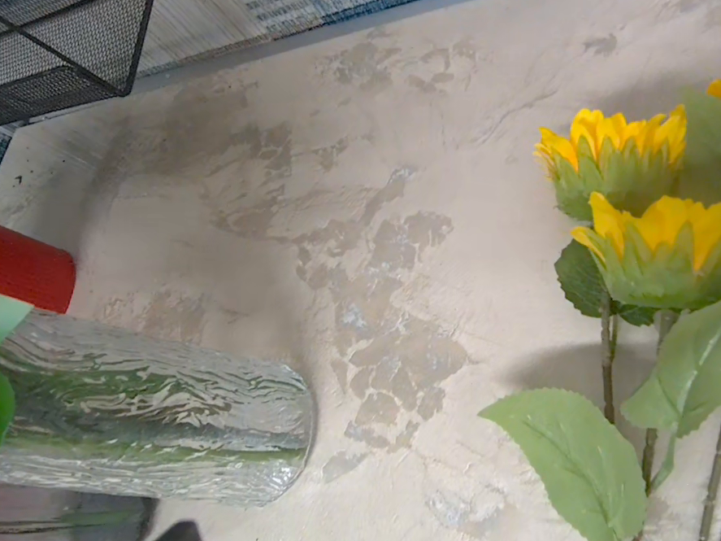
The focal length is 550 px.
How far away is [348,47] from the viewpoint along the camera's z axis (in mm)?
483

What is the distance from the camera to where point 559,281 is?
1.007ft

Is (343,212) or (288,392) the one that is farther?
(343,212)

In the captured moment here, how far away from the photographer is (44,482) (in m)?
0.272

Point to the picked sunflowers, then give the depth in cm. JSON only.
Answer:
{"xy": [678, 246], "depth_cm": 20.3}

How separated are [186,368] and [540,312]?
0.195 m

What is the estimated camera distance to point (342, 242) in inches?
16.20

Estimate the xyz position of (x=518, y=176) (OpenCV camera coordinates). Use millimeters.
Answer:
(104, -58, 345)

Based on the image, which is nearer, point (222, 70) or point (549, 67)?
point (549, 67)

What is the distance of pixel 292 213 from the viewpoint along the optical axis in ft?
1.478

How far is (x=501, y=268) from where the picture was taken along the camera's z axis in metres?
0.331

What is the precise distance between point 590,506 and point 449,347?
11.8 centimetres

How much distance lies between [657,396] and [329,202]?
284 millimetres

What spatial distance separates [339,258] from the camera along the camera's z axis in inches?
16.07

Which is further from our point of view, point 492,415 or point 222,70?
point 222,70

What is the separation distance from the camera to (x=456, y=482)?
305 millimetres

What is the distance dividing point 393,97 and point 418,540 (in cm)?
29.5

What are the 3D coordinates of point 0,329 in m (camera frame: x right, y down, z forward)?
(-0.115, 0.017, 0.207)
